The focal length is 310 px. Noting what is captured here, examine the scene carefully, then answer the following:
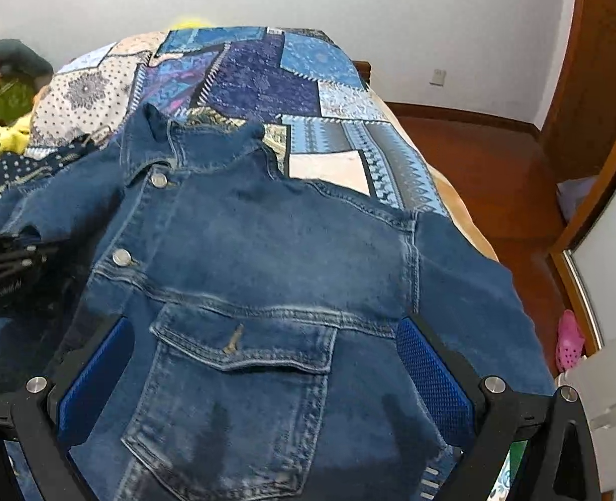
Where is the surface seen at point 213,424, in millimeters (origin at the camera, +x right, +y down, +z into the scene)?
(-54, 109, 163)

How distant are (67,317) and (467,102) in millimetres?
1982

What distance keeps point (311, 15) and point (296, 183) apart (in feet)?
4.188

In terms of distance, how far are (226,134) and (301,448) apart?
0.335 m

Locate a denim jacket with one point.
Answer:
(273, 252)

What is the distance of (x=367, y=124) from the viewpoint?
491mm

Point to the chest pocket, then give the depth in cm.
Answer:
(243,382), 19.1 cm

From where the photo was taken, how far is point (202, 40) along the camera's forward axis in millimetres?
591

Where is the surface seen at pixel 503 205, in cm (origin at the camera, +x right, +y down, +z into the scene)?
(87.4, -18.1, 116.9)

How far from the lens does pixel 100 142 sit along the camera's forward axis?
18.50 inches

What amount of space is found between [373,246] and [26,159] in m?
0.608

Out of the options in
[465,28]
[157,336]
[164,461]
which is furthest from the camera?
[465,28]

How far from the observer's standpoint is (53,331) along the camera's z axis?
0.188 metres

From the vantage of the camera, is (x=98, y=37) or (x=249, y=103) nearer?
(x=249, y=103)

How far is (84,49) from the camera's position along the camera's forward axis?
1026 mm

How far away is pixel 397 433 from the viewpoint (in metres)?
0.170

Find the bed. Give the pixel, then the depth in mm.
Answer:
[323,59], 628 mm

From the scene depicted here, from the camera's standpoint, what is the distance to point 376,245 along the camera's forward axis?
0.265m

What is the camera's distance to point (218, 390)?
7.25 inches
